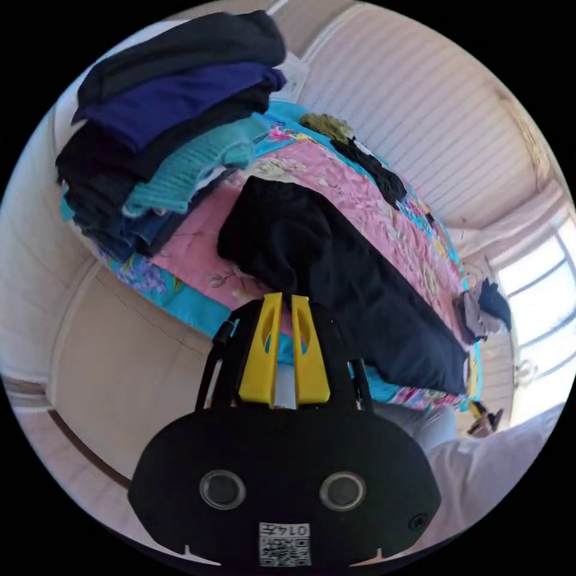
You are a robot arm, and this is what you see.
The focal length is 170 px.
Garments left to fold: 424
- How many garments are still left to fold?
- There are 424 garments left to fold.
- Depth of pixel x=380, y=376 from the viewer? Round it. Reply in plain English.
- Pixel x=380, y=376 sits about 35 cm away.
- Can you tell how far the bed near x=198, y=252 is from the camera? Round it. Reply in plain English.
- I'd estimate 26 cm.
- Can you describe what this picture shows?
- A fisheye view shows a black gripper with yellow fingers in front of a dark garment laid on a floral cover, with a stack of folded clothes to the left and a bright window to the right.
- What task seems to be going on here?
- Folding and stacking clothes
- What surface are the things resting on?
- They are on what looks like a bed with a pink and blue floral cover.
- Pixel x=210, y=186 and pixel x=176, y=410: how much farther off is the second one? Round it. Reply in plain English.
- Pixel x=176, y=410 sits 29 cm further back.
